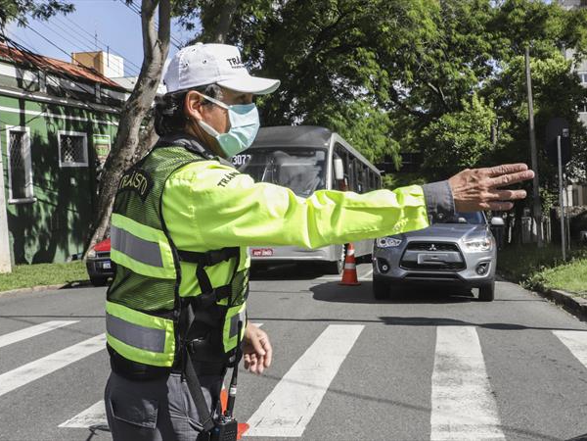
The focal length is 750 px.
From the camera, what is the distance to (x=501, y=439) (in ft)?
15.1

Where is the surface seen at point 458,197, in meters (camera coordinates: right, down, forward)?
(0.46, -0.06, 2.08)

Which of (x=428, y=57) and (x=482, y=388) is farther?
(x=428, y=57)

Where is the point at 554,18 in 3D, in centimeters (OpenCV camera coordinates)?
(1212, -940, 3449)

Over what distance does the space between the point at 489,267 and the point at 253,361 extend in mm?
8967

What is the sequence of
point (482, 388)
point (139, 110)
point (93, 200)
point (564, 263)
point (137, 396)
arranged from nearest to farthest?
point (137, 396) < point (482, 388) < point (564, 263) < point (139, 110) < point (93, 200)

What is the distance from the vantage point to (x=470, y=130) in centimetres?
2931

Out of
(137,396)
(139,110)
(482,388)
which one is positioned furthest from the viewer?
(139,110)

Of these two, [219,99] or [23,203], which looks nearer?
[219,99]

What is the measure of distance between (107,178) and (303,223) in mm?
18223

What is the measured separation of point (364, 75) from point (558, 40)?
1405 centimetres

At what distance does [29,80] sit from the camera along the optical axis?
74.0 ft

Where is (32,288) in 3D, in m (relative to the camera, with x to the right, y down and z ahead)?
(-5.11, 1.33, 15.04)

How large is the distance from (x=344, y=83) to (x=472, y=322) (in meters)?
19.2

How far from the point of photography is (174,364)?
7.16 ft

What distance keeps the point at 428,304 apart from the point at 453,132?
19.4m

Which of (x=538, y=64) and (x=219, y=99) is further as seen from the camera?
(x=538, y=64)

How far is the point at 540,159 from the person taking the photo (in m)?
26.3

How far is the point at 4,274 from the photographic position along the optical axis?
1612 cm

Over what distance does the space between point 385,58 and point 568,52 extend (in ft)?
90.4

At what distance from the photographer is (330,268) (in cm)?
1748

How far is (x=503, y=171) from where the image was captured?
2.10 meters

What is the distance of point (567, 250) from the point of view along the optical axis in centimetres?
1817
